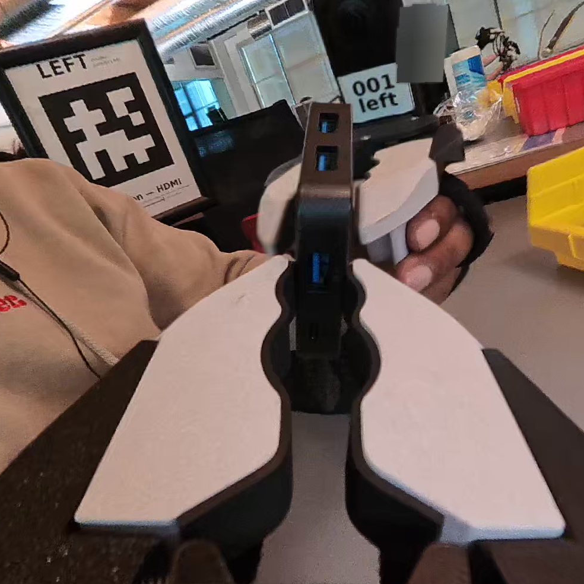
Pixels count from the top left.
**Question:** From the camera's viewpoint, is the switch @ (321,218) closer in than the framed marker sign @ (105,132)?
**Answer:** yes

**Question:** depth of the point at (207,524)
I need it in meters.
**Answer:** 0.065 m

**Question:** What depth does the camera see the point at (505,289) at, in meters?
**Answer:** 0.466 m

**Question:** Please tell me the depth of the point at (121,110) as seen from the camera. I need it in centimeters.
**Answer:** 78.2 cm

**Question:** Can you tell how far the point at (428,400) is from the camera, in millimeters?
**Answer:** 81 mm

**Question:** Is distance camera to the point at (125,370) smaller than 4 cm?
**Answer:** no

